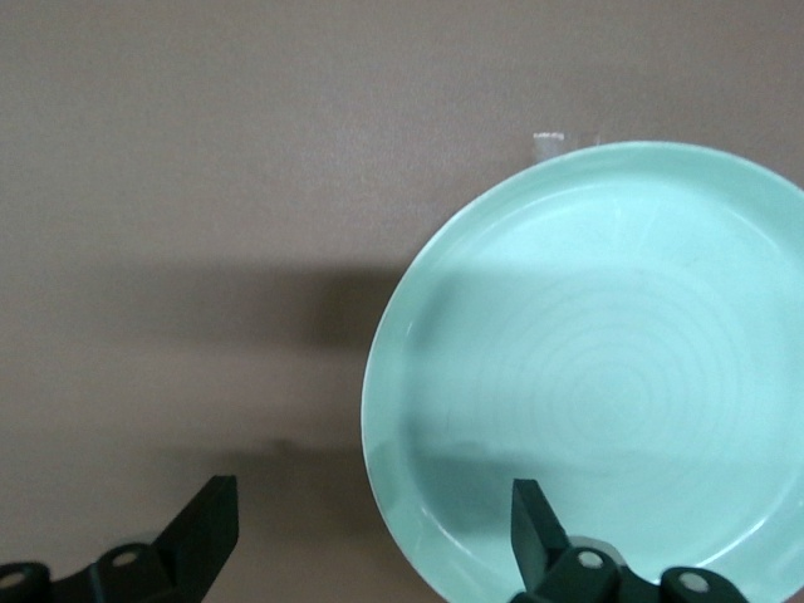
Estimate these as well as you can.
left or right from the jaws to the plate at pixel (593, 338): Right.
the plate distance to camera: 18 centimetres.
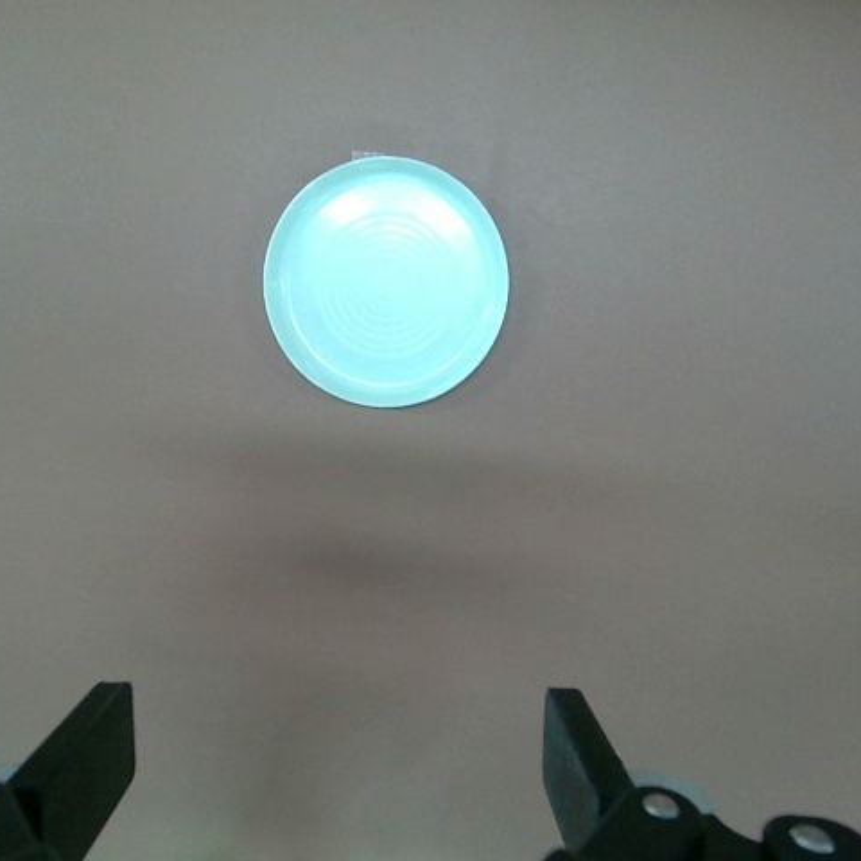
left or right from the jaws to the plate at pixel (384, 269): Right.
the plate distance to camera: 53 centimetres.
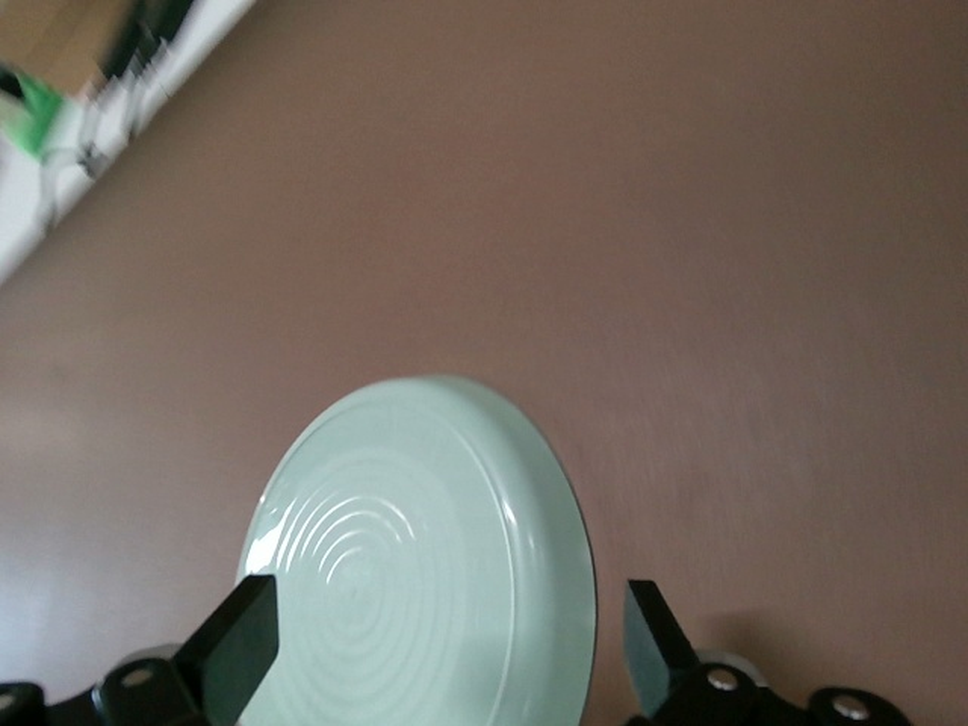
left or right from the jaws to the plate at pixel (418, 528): Left.
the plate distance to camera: 23 centimetres.
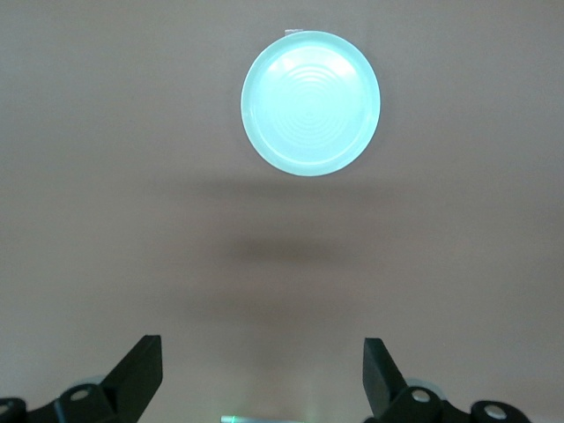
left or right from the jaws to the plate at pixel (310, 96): Right.
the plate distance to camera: 46 centimetres.
